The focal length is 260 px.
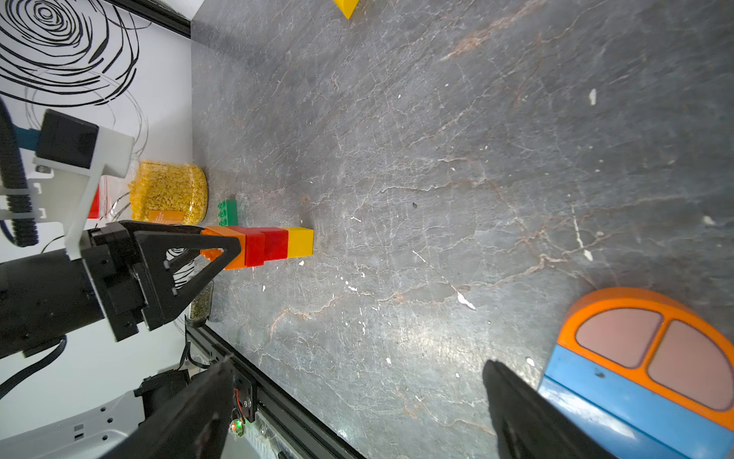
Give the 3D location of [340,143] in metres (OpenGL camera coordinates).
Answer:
(-0.031, 0.094, -0.299)

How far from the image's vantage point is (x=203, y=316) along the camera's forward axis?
575 mm

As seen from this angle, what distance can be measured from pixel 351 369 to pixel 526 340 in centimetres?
18.8

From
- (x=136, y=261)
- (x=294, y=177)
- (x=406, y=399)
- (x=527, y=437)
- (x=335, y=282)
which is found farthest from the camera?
(x=294, y=177)

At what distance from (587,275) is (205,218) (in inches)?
26.40

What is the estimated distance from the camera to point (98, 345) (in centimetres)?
57.8

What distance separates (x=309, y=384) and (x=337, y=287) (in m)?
0.14

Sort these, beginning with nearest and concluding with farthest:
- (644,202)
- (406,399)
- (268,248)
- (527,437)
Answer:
(527,437), (644,202), (406,399), (268,248)

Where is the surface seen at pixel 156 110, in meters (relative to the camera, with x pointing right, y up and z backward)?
(-0.533, 0.281, -0.633)

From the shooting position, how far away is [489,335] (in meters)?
0.20

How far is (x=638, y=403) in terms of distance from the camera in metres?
0.13

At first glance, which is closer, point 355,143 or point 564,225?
point 564,225

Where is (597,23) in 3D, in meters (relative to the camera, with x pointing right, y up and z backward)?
(0.138, 0.115, -0.157)

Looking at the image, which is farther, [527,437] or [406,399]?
[406,399]

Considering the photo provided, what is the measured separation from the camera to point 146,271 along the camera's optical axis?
0.18 meters

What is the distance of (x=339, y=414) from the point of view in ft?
1.02

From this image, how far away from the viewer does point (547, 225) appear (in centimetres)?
17.6

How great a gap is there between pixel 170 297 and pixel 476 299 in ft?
0.77

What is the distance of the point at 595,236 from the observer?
16.0 centimetres

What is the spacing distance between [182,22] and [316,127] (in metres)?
0.65

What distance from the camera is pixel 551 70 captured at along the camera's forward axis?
0.565ft

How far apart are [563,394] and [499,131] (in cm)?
16.0
